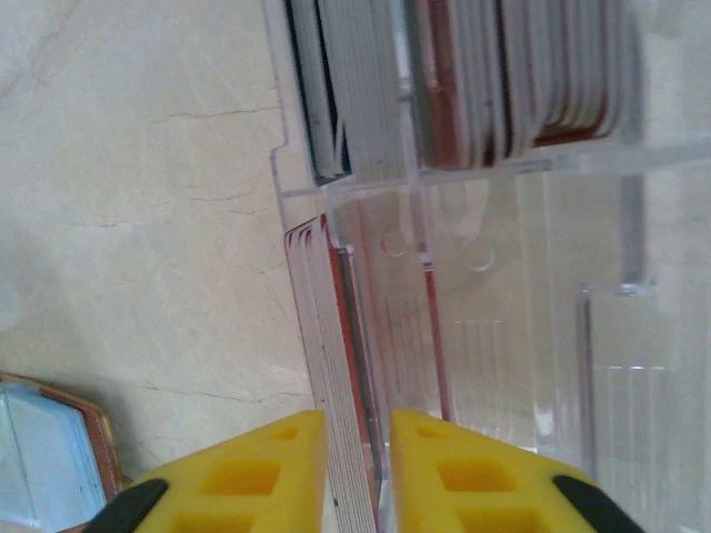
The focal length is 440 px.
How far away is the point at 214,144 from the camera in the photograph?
0.17m

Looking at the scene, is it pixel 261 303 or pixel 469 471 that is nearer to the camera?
pixel 469 471

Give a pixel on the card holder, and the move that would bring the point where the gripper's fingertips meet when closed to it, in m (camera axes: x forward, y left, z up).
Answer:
(50, 466), offset (0.139, 0.162, -0.072)

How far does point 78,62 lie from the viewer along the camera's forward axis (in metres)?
0.18

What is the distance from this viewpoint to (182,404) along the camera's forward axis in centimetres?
20.7

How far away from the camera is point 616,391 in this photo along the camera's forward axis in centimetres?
13.5

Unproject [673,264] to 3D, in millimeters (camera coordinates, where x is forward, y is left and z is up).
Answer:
(121, -90, 1)

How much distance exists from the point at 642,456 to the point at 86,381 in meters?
0.25

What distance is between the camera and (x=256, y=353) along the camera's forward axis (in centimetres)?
18.3

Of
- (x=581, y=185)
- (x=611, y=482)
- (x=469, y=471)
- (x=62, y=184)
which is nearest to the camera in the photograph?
(x=469, y=471)

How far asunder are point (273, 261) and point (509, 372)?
0.09 metres

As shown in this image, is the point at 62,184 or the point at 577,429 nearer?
the point at 577,429

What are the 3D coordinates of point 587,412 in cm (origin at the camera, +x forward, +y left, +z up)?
(13.9, -7.6, -4.7)

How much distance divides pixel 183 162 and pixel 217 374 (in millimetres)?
92

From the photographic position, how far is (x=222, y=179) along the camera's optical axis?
0.17m

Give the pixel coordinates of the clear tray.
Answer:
[523,333]

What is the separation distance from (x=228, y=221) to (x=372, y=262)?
64mm

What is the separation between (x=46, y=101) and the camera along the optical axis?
0.19 m

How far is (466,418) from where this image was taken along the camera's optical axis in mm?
148
